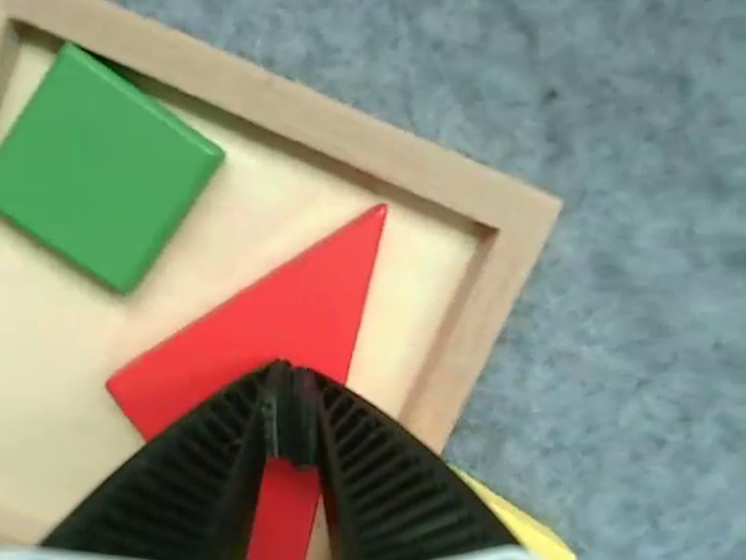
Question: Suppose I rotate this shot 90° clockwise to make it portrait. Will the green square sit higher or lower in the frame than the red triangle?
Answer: higher

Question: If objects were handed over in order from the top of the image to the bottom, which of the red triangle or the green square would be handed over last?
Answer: the red triangle

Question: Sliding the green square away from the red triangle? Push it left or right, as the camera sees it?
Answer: left

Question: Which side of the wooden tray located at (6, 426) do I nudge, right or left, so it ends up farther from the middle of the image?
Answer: right

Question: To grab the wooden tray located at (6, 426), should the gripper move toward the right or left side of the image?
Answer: left

